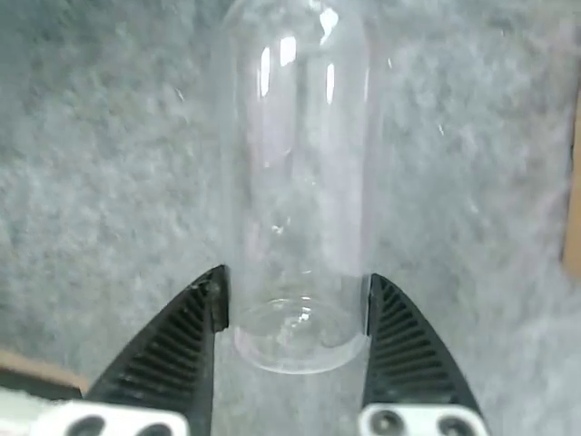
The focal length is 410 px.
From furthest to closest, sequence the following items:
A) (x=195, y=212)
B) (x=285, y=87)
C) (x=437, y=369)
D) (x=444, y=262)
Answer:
(x=444, y=262)
(x=195, y=212)
(x=285, y=87)
(x=437, y=369)

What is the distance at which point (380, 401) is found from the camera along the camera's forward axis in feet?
0.275

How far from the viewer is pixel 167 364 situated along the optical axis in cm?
9.0

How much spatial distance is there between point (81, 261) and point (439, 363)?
13.7cm

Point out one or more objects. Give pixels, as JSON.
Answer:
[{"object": "clear bottle", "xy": [296, 163]}]

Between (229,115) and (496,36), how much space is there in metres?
0.101

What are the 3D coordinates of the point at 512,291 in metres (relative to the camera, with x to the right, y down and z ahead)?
(0.098, 0.033, 0.189)

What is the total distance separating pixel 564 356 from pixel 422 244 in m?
0.104

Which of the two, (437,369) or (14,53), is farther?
(14,53)

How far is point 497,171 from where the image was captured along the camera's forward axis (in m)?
0.168

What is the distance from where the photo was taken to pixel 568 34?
5.96 inches

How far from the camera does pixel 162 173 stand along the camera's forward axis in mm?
153

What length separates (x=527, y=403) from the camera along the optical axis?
0.213 metres

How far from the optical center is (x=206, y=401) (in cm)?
8.8

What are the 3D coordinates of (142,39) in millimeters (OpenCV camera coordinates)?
(-53, -60, 138)

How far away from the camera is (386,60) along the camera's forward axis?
0.147m

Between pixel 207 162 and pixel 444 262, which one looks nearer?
pixel 207 162

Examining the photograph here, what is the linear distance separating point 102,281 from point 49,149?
0.054m
